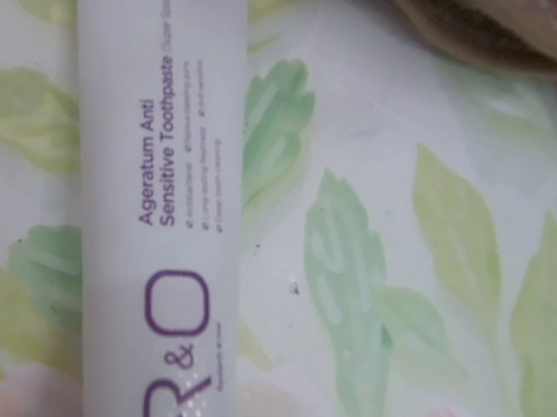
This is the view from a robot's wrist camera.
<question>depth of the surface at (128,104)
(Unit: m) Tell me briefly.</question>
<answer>The surface at (128,104) sits 0.092 meters from the camera.</answer>
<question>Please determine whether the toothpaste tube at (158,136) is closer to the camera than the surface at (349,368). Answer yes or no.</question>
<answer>yes</answer>
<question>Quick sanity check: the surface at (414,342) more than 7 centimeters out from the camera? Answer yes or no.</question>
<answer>yes</answer>
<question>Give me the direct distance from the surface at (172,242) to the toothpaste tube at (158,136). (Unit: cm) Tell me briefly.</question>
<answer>distance from the surface at (172,242) to the toothpaste tube at (158,136) is roughly 2.2 centimeters</answer>
